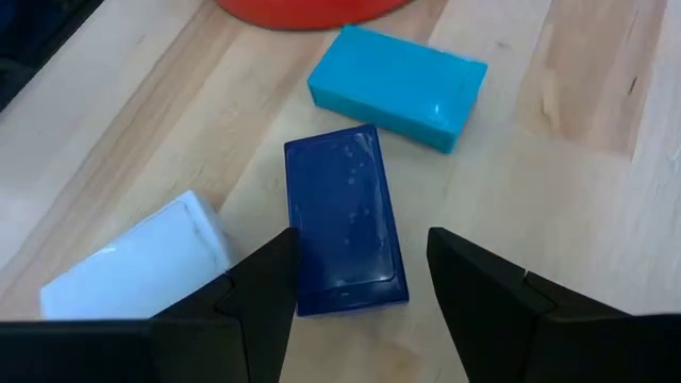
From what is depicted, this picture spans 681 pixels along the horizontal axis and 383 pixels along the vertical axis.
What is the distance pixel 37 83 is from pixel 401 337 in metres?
0.191

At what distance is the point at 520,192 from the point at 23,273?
17.7cm

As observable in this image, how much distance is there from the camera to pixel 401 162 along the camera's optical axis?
121mm

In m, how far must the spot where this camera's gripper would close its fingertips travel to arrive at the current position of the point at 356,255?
0.014

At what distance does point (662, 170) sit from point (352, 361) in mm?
113

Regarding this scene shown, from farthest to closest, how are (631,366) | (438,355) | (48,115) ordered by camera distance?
1. (48,115)
2. (438,355)
3. (631,366)

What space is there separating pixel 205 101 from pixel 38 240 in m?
0.081

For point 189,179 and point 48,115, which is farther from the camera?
point 48,115

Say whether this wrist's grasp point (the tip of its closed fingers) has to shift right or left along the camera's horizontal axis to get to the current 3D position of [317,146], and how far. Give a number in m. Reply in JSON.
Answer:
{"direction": "left", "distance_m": 0.018}

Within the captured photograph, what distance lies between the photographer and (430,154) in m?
0.121

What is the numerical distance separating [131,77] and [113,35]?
3.0 centimetres

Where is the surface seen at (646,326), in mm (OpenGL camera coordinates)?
(35, -16, -40)

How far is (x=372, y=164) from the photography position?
0.106 metres

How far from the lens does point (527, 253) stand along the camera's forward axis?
0.345ft

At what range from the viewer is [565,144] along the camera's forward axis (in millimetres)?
116

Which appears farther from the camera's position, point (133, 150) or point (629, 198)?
point (133, 150)

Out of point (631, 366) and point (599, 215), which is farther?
point (599, 215)

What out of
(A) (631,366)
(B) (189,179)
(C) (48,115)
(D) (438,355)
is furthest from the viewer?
(C) (48,115)

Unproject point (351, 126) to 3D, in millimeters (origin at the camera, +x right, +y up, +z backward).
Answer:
(4, 23, -129)

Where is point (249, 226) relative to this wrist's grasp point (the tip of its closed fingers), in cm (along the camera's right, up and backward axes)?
(-4.2, 0.6, -1.1)

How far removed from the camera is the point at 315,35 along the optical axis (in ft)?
0.482

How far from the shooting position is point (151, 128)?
141 millimetres

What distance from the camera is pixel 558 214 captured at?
0.355 feet

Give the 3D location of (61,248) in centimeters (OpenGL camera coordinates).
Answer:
(-10.3, -2.2, -12.7)

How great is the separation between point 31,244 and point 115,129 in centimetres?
5.3

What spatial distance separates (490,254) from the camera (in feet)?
0.277

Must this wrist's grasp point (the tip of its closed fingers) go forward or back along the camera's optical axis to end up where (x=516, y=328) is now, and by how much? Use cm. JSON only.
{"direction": "back", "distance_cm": 4.5}
